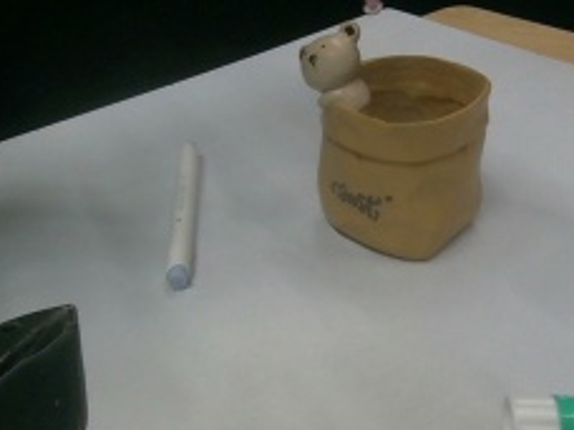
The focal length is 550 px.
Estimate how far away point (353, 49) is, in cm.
24.1
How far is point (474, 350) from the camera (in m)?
0.232
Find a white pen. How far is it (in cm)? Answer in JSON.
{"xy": [185, 215], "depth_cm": 32.4}
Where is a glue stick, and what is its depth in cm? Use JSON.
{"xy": [560, 428], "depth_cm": 17.5}
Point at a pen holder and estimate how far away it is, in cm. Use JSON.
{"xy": [399, 189], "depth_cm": 24.9}
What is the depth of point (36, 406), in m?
0.073
